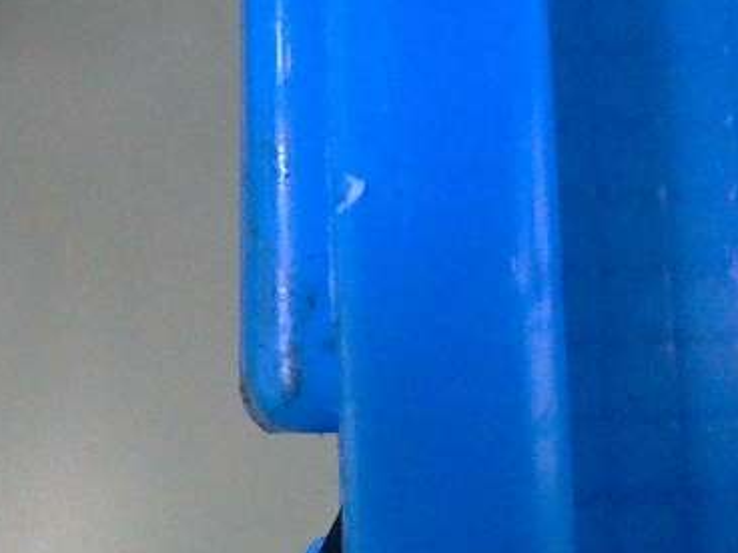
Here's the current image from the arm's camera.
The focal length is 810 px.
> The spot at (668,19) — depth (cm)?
23.7 cm
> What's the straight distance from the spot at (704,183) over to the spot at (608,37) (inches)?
2.0 in
